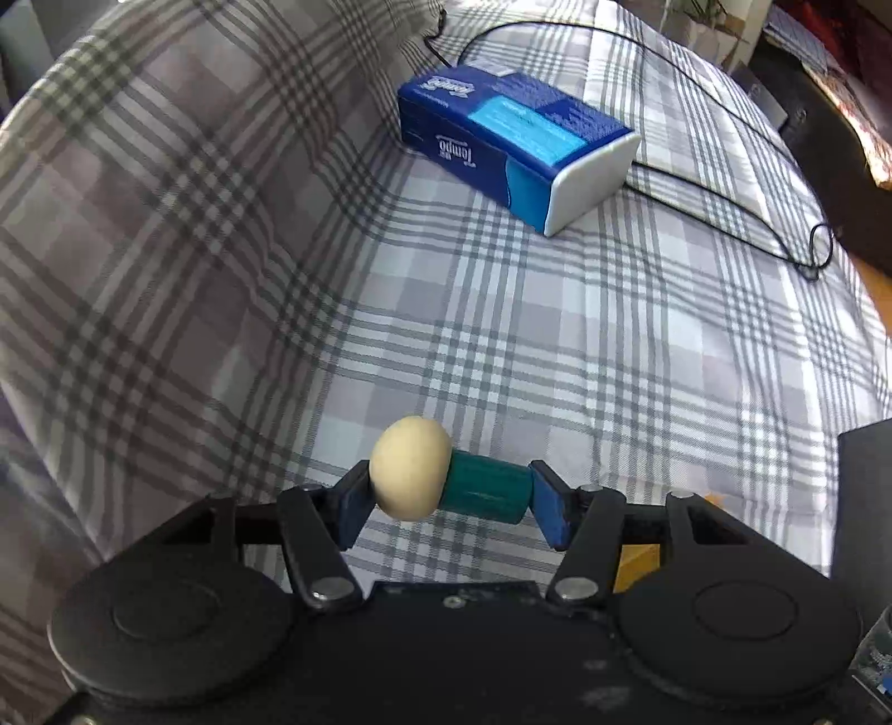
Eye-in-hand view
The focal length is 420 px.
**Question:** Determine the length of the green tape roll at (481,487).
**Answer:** 2.8 cm

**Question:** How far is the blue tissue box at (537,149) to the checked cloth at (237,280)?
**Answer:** 17.7 cm

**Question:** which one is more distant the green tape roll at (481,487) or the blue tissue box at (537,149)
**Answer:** the blue tissue box

